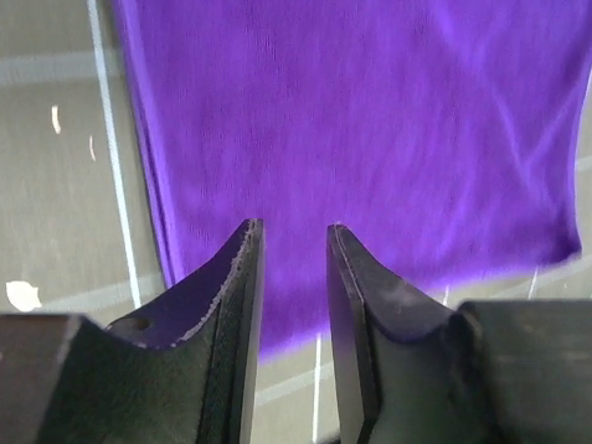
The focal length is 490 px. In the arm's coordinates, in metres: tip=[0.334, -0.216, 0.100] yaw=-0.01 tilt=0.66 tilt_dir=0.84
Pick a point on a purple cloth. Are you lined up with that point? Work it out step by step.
Purple cloth: pixel (360, 47)
Spot straight below the gripper: (209, 147)
Offset right in the image ≈ 0.078 m
Offset up in the image ≈ 0.039 m
Image right, in the arm's axes = (cos(yaw), sin(yaw)) = (cos(-0.01), sin(-0.01)) = (1.000, -0.010)
Image up, in the arm's axes = (-sin(yaw), cos(yaw)) = (0.010, 1.000)
Move = offset right × image right + offset up × image up = 0.078 × (1.000, -0.010) + 0.039 × (0.010, 1.000) = (0.078, 0.038) m
Goal = tip + move = (0.334, -0.216) + (0.078, 0.038) = (0.412, -0.178) m
Distance to move = √(0.078² + 0.038²) = 0.087 m
Lined up (within 0.02 m)? 0.087 ≥ 0.02, so no
